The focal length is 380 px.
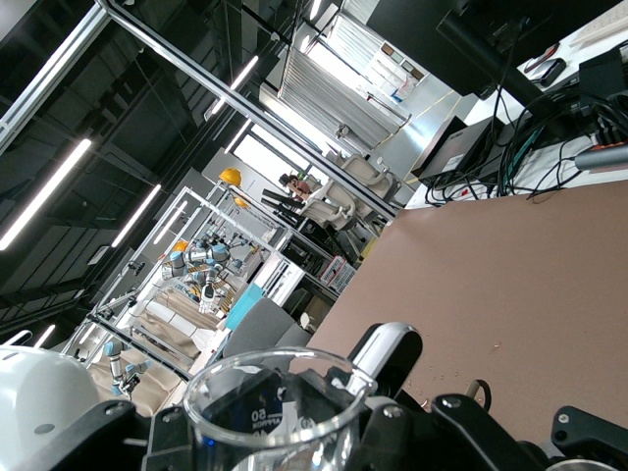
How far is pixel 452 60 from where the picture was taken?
87.0 cm

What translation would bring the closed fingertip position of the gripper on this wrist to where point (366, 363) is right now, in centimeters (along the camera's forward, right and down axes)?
(8.3, 4.3, 2.2)

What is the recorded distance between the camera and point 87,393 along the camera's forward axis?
33.9 centimetres

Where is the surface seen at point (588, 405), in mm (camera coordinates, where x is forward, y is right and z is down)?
(385, 278, 172)

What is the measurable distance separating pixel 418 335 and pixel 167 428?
18.7 cm

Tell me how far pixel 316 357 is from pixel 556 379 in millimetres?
415

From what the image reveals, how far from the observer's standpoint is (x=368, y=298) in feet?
3.549

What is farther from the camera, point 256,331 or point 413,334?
point 256,331

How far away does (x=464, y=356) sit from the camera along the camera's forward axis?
23.13 inches

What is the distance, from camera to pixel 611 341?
405mm

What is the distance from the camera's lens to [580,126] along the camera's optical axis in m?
0.687

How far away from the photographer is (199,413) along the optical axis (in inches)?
4.33

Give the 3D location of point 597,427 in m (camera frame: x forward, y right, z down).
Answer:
(0.191, 0.143, 0.097)

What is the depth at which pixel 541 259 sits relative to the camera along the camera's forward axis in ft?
1.887

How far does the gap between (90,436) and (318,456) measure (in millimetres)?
56

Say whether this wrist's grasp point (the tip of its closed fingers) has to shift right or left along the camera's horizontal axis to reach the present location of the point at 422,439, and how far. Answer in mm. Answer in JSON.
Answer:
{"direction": "right", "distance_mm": 39}

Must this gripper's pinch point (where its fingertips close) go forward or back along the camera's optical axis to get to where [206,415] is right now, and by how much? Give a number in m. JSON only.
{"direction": "back", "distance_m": 0.053}

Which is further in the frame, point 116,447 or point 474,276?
point 474,276

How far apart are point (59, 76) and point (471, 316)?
134.8 centimetres

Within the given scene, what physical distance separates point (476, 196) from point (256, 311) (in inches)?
64.28

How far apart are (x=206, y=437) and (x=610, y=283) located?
0.519 meters

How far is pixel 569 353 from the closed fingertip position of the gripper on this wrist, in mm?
417

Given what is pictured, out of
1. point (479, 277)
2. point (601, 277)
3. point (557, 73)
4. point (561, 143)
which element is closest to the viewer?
point (601, 277)

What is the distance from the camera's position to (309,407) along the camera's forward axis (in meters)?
0.122

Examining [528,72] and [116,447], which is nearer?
[116,447]

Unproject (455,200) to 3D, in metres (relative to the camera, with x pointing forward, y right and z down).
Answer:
(0.986, 0.363, -0.095)

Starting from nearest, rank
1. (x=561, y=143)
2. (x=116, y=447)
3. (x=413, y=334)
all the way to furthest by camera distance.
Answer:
(x=116, y=447) → (x=413, y=334) → (x=561, y=143)
